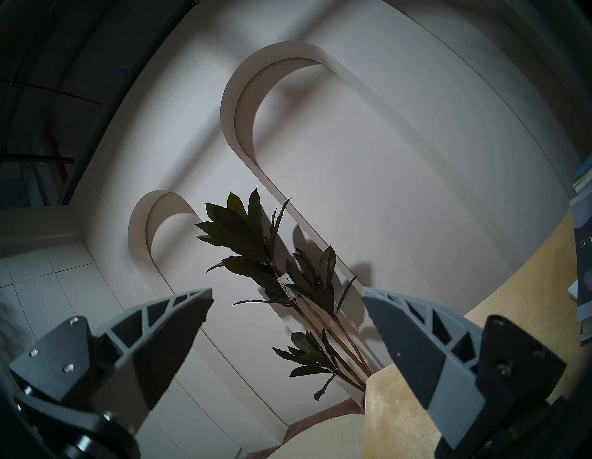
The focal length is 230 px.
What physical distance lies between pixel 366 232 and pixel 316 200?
372 millimetres

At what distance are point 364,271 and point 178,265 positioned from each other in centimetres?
147.0

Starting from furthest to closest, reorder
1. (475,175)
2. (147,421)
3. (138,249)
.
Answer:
1. (138,249)
2. (147,421)
3. (475,175)

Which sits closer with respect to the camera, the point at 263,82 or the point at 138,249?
the point at 263,82

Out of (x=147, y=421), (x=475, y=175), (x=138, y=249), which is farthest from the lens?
(x=138, y=249)

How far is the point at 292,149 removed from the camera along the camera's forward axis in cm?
146.8

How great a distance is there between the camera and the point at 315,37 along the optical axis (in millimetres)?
1172

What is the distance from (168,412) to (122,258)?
131.1 cm

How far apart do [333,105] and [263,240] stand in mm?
954

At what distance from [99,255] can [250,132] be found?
5.861ft

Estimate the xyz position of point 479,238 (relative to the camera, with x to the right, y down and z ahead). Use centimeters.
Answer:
(111.5, 6.2, 119.0)

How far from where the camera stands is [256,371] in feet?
5.659

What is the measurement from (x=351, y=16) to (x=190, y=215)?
173.4 centimetres

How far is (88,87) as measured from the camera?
257.7cm

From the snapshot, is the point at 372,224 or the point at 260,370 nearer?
the point at 372,224

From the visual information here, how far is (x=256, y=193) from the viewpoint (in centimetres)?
108.7

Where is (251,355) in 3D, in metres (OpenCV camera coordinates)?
(-0.309, 1.019, 1.718)

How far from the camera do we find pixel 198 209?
149.5 cm

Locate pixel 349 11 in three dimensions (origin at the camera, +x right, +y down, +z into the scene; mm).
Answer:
(348, -1268, 1093)

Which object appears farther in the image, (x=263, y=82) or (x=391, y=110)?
(x=263, y=82)

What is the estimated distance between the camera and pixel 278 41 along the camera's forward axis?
123.3cm

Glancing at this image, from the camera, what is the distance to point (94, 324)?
1496 millimetres

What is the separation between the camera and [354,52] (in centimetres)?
112.1
